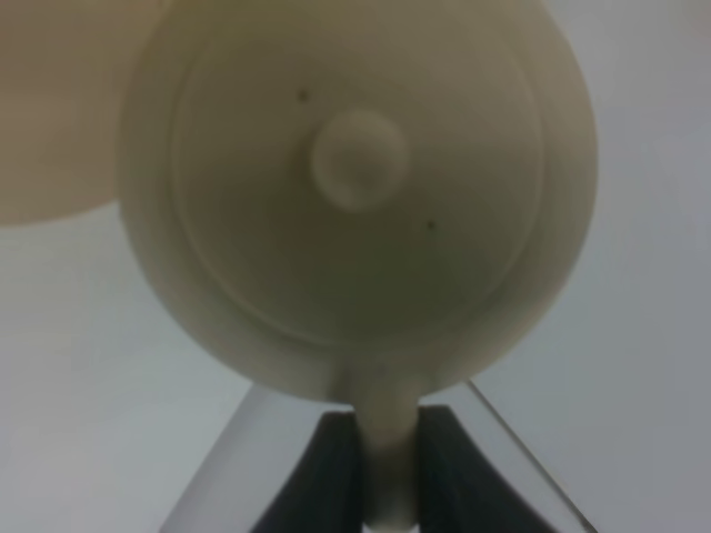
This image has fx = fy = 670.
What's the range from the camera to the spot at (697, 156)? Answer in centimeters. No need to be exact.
28

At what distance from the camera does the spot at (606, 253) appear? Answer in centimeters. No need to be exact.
31

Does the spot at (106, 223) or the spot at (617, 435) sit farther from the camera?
spot at (617, 435)

